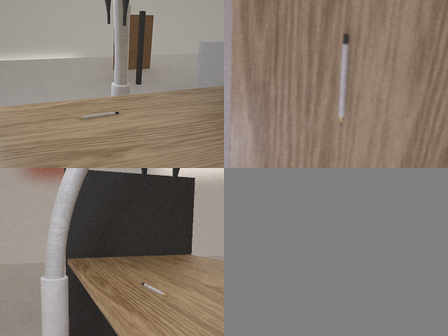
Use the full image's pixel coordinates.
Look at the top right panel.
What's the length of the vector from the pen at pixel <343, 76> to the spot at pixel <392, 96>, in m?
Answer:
0.08
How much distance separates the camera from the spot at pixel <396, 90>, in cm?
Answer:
45
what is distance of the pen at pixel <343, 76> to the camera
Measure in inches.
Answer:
17
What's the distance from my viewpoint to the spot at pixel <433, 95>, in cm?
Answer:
44
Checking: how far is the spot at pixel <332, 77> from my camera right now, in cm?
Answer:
45
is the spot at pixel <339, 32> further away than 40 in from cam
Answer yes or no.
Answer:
no
